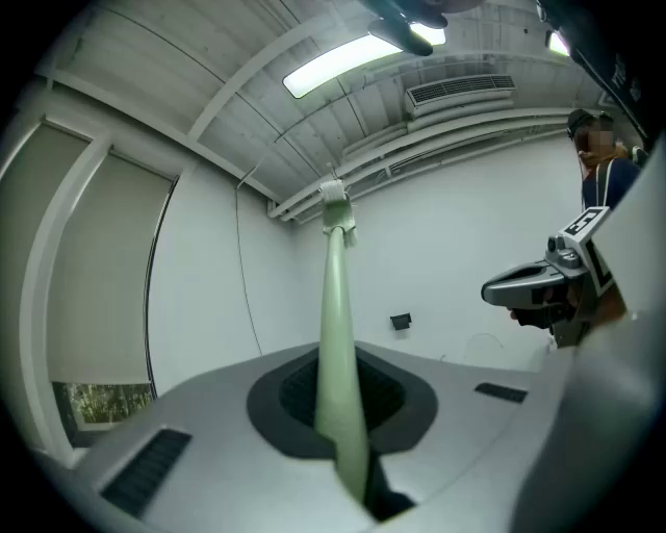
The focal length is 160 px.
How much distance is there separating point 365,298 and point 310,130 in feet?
5.760

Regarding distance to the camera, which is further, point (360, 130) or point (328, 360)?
point (360, 130)

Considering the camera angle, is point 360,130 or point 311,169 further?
point 311,169

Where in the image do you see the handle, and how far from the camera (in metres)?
(338, 345), 0.090 metres

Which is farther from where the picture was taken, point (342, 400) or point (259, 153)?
point (259, 153)

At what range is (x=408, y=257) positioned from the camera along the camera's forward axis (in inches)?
57.33

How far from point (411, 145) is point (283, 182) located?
1492mm

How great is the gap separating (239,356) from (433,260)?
6.060 ft

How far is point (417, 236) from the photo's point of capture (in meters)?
1.445

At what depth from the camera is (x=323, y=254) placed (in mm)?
1902

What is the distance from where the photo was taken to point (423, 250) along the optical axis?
1.402 metres

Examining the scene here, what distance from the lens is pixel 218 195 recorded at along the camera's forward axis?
1.202 meters

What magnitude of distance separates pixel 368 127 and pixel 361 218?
0.982 m

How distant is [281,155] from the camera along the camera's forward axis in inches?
54.82

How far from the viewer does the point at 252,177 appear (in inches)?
54.49

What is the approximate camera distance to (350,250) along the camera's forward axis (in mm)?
1748

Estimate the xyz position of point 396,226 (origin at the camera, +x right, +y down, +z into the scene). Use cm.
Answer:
(66.4, -42.2, 155.7)

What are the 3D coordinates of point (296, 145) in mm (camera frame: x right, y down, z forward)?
(-378, -1219, 1323)
